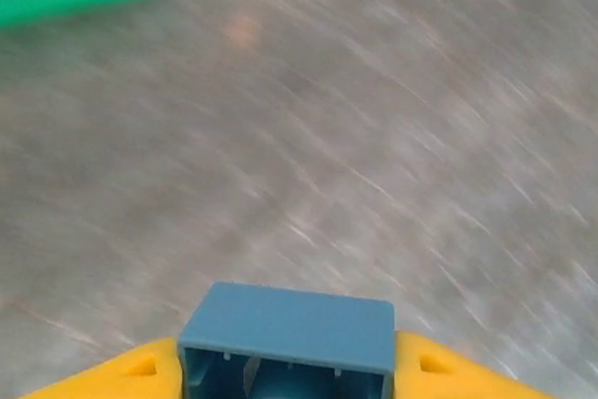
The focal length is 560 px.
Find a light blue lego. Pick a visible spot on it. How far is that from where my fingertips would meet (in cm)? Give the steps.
Where the fingertips would meet: at (284, 369), depth ≈ 9.4 cm
Light blue lego: at (289, 368), depth ≈ 8.4 cm
Ahead = object depth − fingertip depth = 8.4 − 9.4 = -1.0 cm
Right of the fingertips ≈ 0.1 cm
Down from the fingertips ≈ -0.4 cm
Distance = √(ahead² + right² + down²) = √((-1.0)² + 0.1² + (-0.4)²) = 1.1 cm
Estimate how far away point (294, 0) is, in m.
0.258
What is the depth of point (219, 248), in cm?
23.6
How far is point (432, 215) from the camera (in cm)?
24.0
